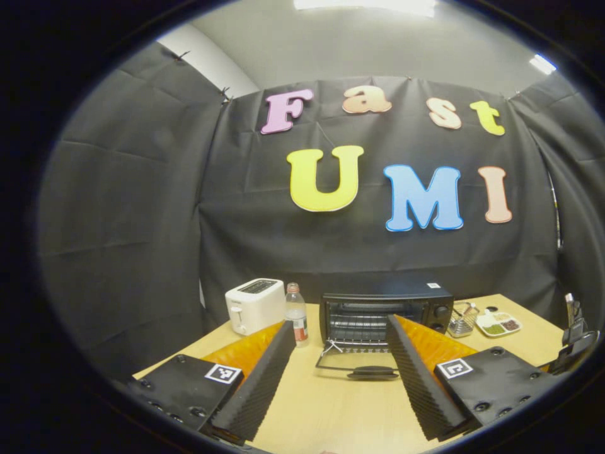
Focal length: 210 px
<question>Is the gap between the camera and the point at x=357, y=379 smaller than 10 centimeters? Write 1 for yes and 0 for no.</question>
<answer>0</answer>
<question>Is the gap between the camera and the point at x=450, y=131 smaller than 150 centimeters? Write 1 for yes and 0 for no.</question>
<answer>1</answer>
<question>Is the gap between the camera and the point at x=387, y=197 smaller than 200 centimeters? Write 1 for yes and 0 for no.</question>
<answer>1</answer>
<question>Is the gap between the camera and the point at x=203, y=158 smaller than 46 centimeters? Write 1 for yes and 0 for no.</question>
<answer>0</answer>
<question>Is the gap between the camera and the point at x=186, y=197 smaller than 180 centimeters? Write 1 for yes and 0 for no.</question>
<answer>1</answer>
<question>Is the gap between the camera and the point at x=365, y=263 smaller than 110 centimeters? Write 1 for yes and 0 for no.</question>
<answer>1</answer>
